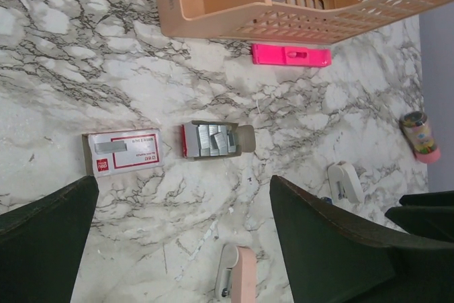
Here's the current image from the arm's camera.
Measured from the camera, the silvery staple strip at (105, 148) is 25 cm away.
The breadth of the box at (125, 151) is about 4 cm.
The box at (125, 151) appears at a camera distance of 26 cm.
